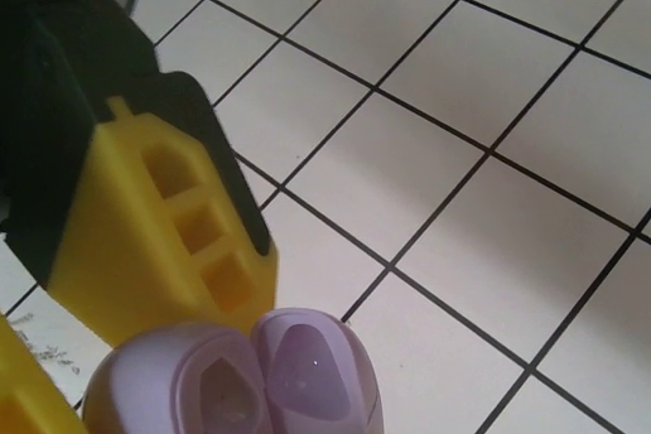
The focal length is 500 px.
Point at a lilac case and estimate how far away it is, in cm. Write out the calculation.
Location: (323, 396)
Edges: (266, 391), (371, 367)
Apparent size = √((371 − 266)² + (391 − 367)²) = 108 px
Actual size ≈ 2.1 cm
Depth = focal length × actual size ÷ apparent size = 500 × 2.1 ÷ 108 = 9.7 cm
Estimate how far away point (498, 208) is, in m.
0.305
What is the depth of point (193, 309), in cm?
9.2
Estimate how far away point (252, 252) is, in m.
0.103
